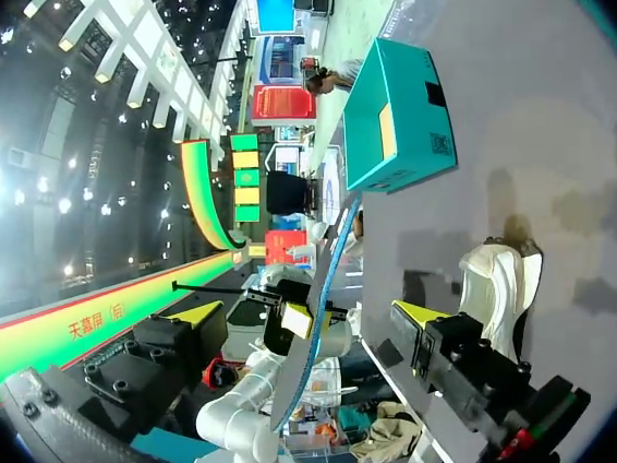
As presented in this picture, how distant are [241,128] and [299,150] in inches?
92.85

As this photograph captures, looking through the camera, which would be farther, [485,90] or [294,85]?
[294,85]

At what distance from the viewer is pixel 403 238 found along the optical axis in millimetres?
620

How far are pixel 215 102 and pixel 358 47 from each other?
6.37 m

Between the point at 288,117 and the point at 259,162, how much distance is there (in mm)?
1857

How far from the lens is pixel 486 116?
0.26m

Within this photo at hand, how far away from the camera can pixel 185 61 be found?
5.39m

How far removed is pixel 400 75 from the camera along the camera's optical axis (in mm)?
358

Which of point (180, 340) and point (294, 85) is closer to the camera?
point (180, 340)

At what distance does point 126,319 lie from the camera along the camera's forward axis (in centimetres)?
444.8

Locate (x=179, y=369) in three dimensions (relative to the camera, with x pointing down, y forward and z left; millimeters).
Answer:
(53, 66, 49)

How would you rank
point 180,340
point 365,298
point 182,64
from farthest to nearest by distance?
point 182,64, point 365,298, point 180,340

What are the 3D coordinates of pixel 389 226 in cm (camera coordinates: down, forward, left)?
(-1.5, 72.1, -26.4)

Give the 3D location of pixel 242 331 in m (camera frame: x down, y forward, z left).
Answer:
(2.311, 4.841, 1.515)

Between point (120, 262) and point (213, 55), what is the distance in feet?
25.78

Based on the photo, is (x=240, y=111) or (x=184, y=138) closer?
(x=184, y=138)

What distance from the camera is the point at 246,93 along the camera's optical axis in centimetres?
731.1

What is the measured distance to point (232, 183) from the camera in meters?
7.79

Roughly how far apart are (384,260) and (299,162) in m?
7.27

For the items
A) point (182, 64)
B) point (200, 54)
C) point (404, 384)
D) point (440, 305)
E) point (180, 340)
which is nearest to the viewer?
point (180, 340)

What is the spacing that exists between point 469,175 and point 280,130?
7.98 m

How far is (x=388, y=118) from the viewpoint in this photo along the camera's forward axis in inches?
25.55

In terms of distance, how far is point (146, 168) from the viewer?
5.40 meters
